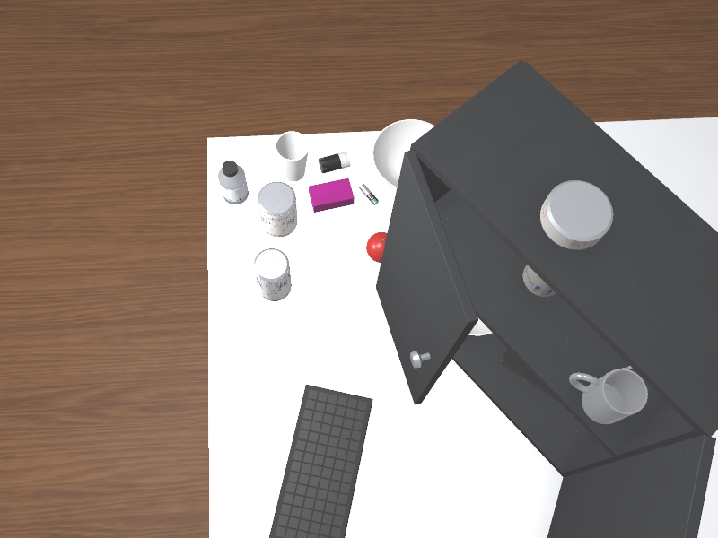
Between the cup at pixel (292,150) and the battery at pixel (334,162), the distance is 0.09 metres.
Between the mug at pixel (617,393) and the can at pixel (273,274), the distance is 0.62 metres.
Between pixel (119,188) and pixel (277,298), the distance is 1.26 metres.
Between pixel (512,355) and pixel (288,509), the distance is 0.51 metres.
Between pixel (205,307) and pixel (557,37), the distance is 1.66 metres.
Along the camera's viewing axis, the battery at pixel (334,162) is 1.53 metres out.
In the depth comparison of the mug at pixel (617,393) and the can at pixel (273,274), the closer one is the mug.
